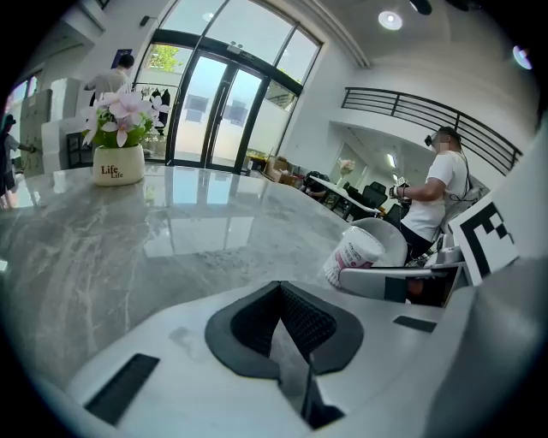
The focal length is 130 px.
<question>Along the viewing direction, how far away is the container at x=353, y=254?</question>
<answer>It's roughly 0.14 metres from the lens.</answer>
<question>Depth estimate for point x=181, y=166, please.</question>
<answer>About 2.21 metres.</answer>
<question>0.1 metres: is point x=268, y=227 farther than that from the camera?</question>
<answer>Yes</answer>
